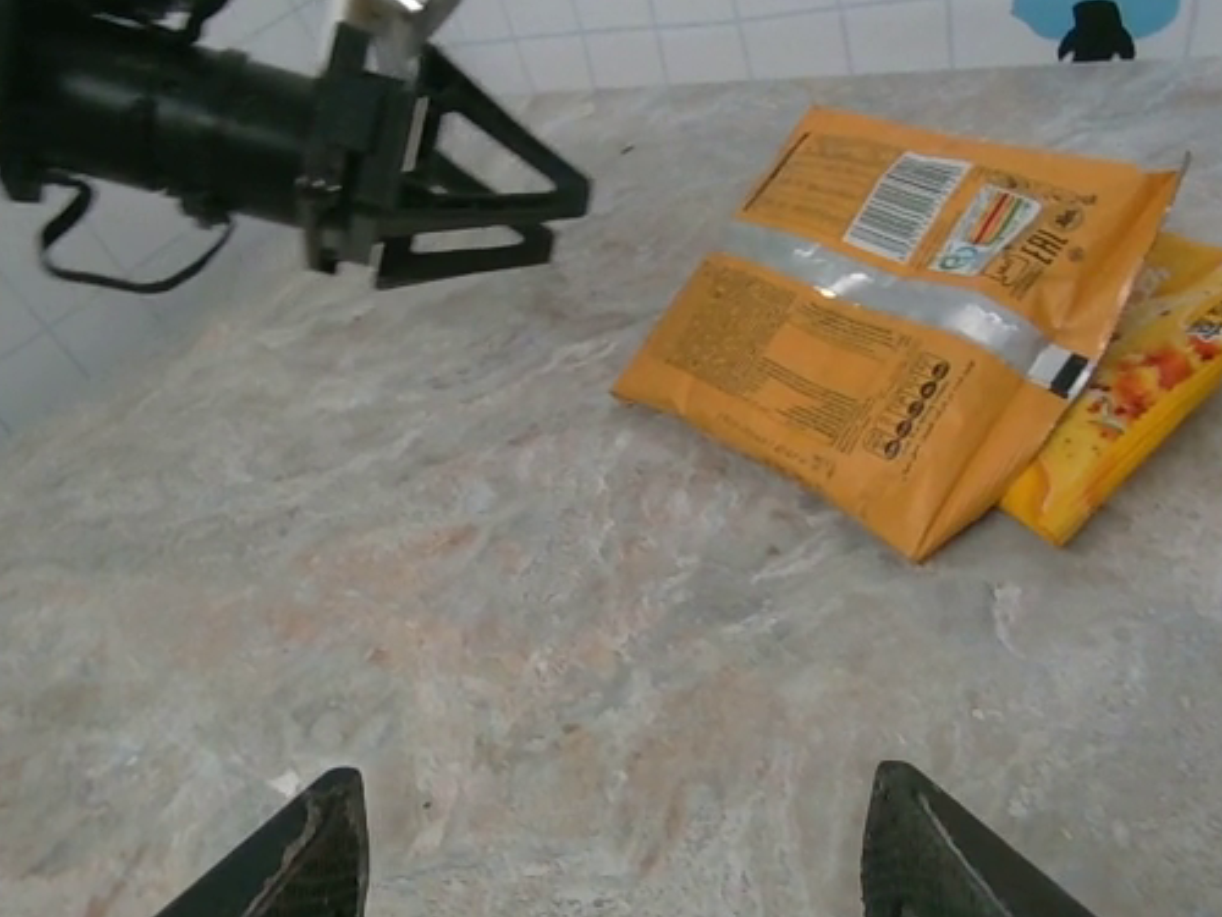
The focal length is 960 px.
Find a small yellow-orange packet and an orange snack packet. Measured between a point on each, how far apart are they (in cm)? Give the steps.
Small yellow-orange packet: at (1206, 309), depth ≈ 31.2 cm
Orange snack packet: at (900, 309), depth ≈ 34.0 cm
Gap in the image plane ≈ 9.3 cm
Depth gap = 34.0 − 31.2 = 2.8 cm
Total distance = √(gap in the image plane² + depth gap²) = √(9.3² + 2.8²) = 9.7 cm
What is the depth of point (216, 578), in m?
0.437
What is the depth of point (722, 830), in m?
0.268
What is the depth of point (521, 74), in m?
0.820
